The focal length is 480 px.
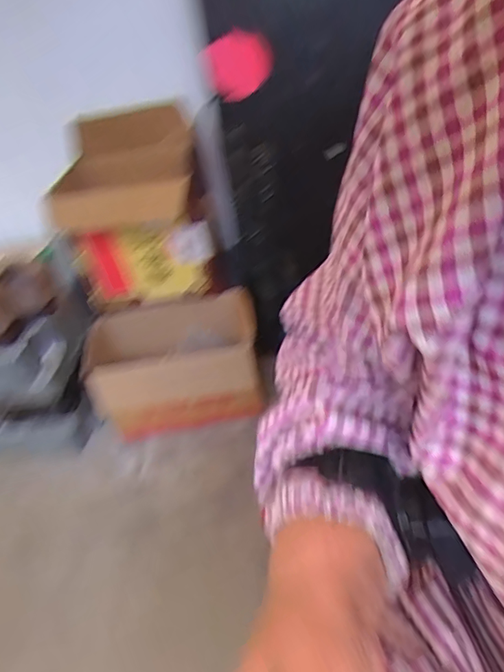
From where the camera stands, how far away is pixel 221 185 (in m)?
0.93

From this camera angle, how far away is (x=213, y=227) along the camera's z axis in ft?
2.90

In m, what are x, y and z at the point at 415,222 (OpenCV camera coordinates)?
(0.058, -0.040, 0.170)

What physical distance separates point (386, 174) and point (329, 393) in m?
0.14

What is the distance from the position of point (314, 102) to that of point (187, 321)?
46.7cm

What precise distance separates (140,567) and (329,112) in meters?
0.85

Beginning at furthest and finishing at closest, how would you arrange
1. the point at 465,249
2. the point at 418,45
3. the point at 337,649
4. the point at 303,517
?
the point at 303,517 → the point at 337,649 → the point at 418,45 → the point at 465,249

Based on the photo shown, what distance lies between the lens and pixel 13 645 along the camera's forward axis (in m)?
0.71

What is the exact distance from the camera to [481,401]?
186mm

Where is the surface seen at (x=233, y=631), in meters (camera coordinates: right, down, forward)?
(-0.029, 0.447, 0.721)

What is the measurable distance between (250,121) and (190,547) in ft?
2.39

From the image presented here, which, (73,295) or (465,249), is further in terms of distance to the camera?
(73,295)

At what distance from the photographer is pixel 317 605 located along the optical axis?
0.20 m

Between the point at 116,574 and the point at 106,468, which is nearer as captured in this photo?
the point at 116,574

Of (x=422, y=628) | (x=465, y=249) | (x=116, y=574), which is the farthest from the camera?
(x=116, y=574)

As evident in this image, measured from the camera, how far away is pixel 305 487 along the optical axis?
24.4 centimetres

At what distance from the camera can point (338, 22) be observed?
76.9 centimetres

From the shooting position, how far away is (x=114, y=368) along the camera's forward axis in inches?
32.53

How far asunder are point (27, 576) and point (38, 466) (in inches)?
7.68

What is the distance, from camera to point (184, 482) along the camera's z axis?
880 mm

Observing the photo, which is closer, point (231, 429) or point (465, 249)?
point (465, 249)

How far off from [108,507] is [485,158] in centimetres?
87.9

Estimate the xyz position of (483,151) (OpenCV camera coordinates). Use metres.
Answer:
(0.069, -0.055, 0.141)
